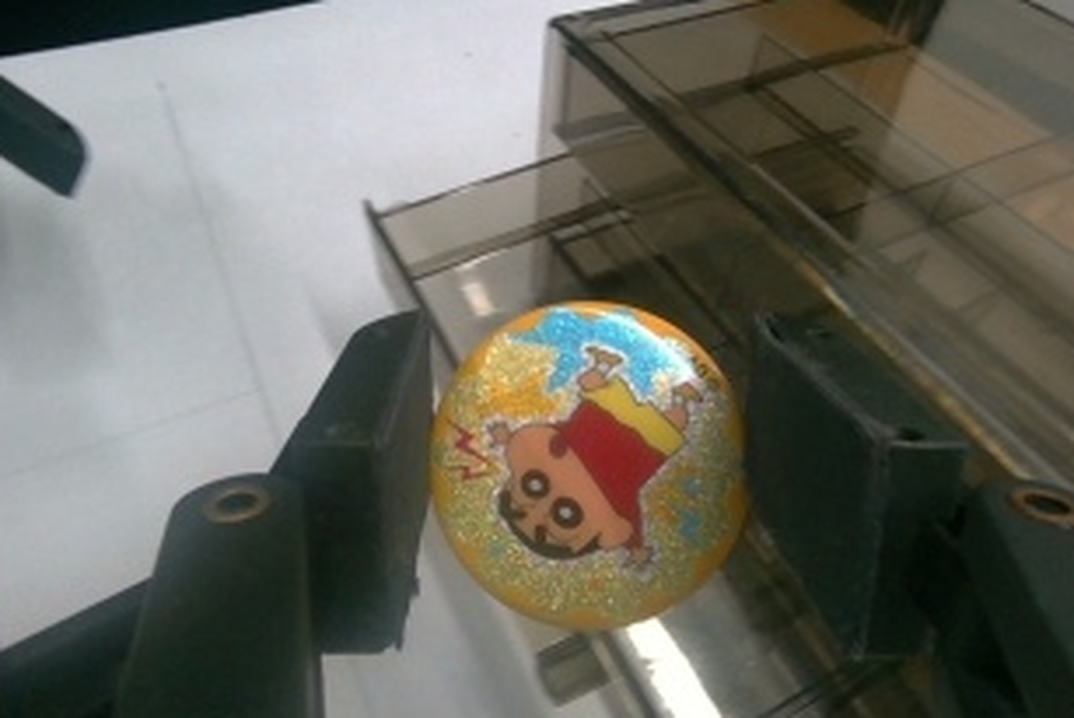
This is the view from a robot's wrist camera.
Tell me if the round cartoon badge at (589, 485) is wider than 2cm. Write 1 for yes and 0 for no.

1

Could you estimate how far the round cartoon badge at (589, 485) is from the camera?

8.4cm.

